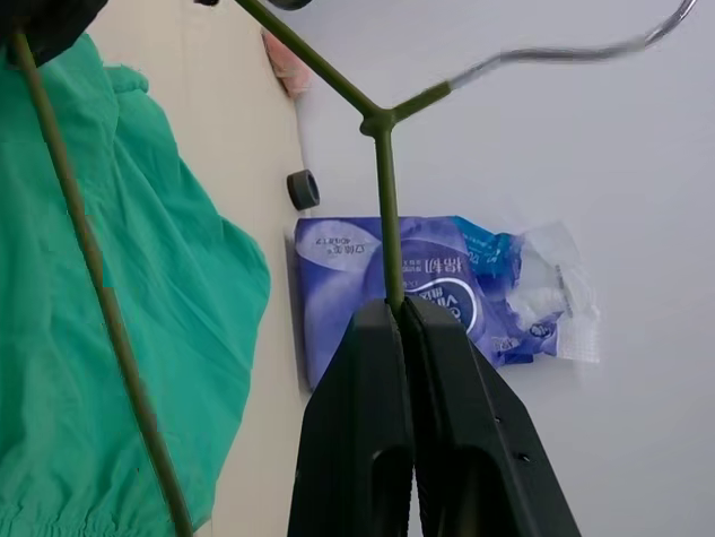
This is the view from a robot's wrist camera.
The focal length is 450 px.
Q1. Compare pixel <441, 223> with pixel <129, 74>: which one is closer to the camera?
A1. I'd say pixel <129, 74>.

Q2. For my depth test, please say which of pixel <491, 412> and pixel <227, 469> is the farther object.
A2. Pixel <227, 469> is farther.

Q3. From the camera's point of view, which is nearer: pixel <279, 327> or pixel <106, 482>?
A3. Closer: pixel <106, 482>

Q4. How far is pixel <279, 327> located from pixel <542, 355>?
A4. About 37.0 centimetres.

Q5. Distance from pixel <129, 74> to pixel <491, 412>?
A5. About 35.7 centimetres, straight-line.

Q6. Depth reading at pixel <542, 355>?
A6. It's 62.7 centimetres away.

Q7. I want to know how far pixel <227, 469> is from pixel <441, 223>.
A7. 44.2 centimetres or so.

